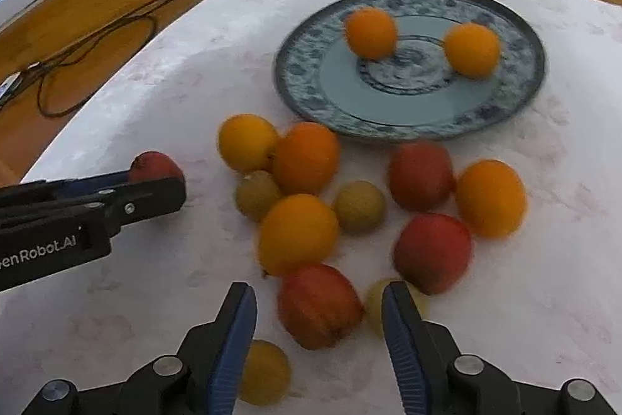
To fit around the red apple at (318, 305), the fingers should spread 1.2 inches.
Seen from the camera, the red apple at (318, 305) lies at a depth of 5.3 inches.
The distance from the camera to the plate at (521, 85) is 7.7 inches.
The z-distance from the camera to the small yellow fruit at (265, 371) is 5.2 inches.
